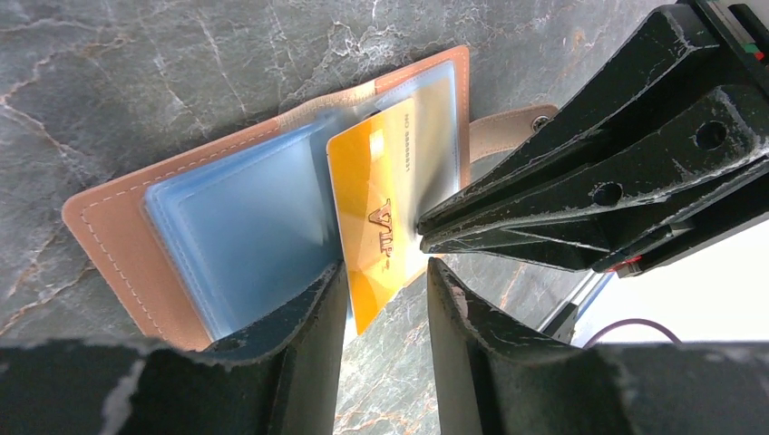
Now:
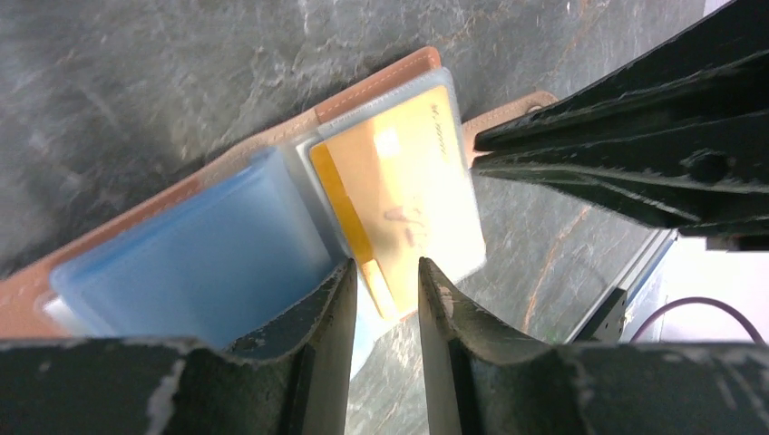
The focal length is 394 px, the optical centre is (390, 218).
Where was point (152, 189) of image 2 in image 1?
[235, 125]
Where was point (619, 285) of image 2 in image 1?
[572, 300]
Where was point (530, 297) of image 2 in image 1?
[502, 295]
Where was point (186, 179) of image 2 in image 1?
[262, 123]
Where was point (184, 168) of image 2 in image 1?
[262, 112]
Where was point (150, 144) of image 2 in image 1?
[241, 84]
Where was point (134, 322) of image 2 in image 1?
[203, 242]
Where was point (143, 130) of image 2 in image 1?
[238, 71]
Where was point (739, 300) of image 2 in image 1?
[667, 327]
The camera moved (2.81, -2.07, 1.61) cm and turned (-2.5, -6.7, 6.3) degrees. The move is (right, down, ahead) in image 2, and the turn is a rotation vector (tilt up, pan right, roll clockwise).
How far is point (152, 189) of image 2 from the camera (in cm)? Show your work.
In image 1: (235, 125)
Lens distortion: small
Without the rotation = (235, 125) rotated by (2.5, 6.7, -6.3) degrees = (275, 125)
Parallax in x = 275 - 152 = 123 px
Pixels from centre = 275 - 390 = -115 px
Depth = (focal length × move right - pixels from centre × move ahead) / parallax = (394 × 2.81 - (-115) × 1.61) / 123 = (1107.14 - (-185.15)) / 123 = 1292.29 / 123 = 10.5 cm
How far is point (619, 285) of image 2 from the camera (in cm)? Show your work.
In image 1: (572, 300)
Lens distortion: small
Without the rotation = (572, 300) rotated by (2.5, 6.7, -6.3) degrees = (637, 263)
Parallax in y = 263 - 285 = -22 px
Pixels from centre = 263 - 218 = 45 px
Depth = (focal length × move down - pixels from centre × move ahead) / parallax = (394 × (-2.07) - 45 × 1.61) / (-22) = (-815.58 - 72.45) / (-22) = -888.03 / (-22) = 40.4 cm
